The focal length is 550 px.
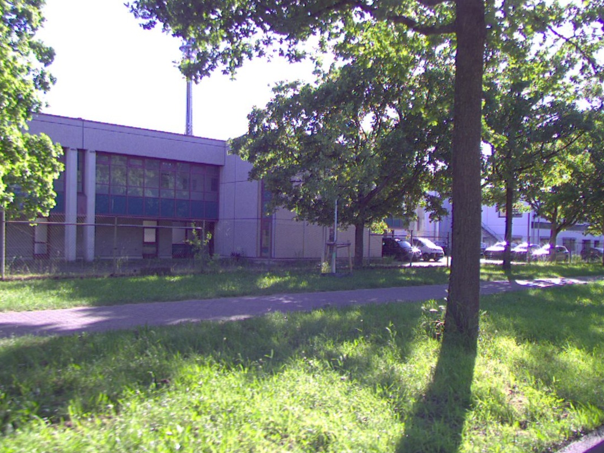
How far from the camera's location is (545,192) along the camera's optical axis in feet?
118

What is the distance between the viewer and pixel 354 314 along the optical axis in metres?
9.21

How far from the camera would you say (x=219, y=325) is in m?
7.59

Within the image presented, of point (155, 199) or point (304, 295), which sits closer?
point (304, 295)

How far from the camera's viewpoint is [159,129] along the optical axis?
34266 mm

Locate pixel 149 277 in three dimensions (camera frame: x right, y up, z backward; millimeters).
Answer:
(-4086, -1294, -14369)

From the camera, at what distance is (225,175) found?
37611 mm

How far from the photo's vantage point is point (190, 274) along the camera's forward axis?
15677 mm

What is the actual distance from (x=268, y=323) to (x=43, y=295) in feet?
15.5

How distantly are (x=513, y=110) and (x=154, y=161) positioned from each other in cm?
2365

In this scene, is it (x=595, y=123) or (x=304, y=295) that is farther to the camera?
(x=595, y=123)

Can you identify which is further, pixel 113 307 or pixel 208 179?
pixel 208 179

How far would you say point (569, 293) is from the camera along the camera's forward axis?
14916 millimetres

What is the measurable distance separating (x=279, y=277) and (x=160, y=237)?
23632mm

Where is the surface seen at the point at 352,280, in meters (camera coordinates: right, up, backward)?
(1.34, -1.43, -15.13)

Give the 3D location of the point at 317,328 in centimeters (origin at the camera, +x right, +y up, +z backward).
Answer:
(20, -137, -768)

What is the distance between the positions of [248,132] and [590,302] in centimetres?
1719

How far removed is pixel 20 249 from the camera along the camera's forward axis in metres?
31.0

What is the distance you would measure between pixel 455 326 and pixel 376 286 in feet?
23.3

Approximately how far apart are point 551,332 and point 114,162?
2918 cm

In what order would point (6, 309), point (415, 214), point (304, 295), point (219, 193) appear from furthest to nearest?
point (219, 193)
point (415, 214)
point (304, 295)
point (6, 309)

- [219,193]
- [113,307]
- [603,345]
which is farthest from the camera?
[219,193]

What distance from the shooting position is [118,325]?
6.98m
